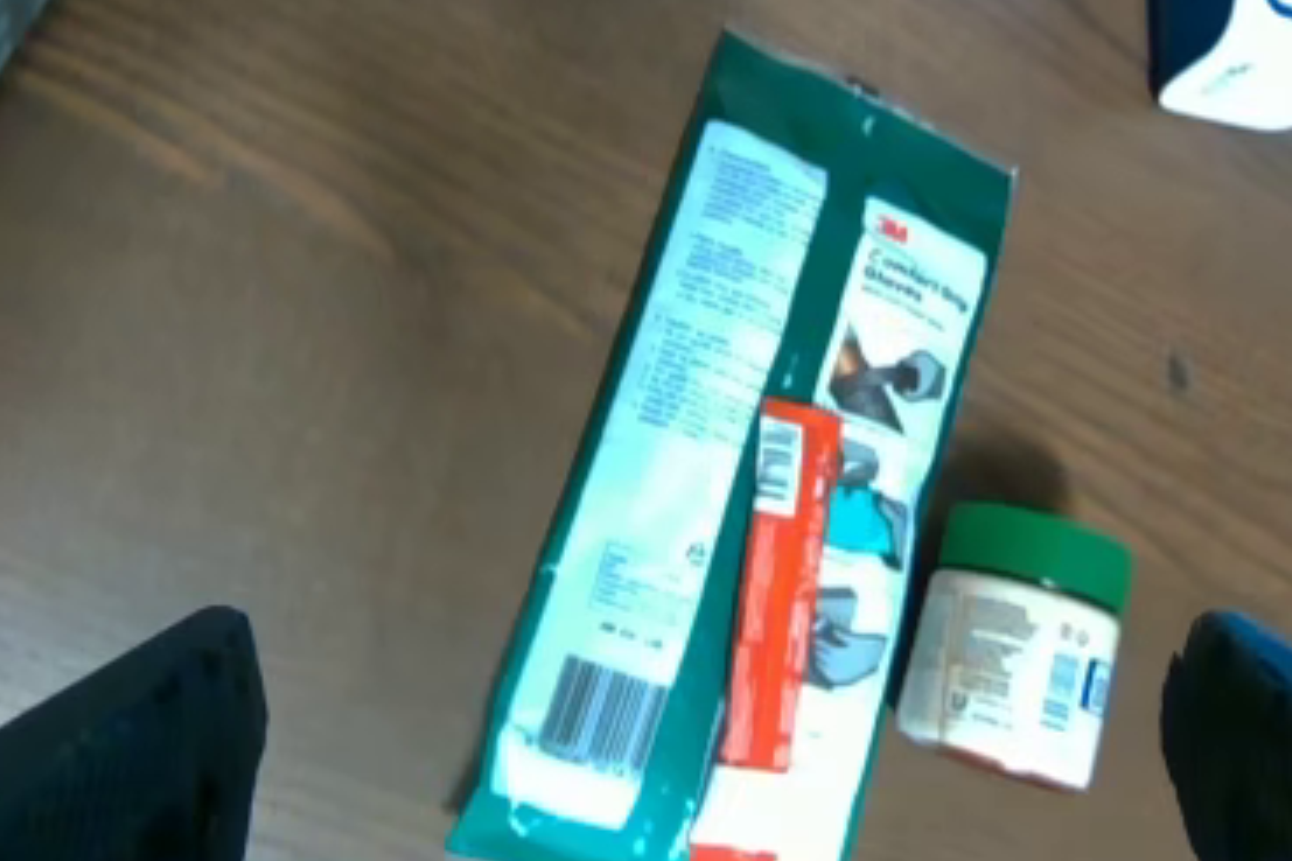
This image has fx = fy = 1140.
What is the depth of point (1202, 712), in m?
0.089
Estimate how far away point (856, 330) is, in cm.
42.8
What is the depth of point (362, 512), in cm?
36.6
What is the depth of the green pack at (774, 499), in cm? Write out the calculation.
Physical size ~ 12.8 cm
Edges: (583, 441), (911, 542)
Apparent size = sqrt((911 - 583)**2 + (542 - 441)**2) = 343 px
Distance = focal length * physical size / apparent size = 1140 * 12.8 / 343 = 42.5 cm
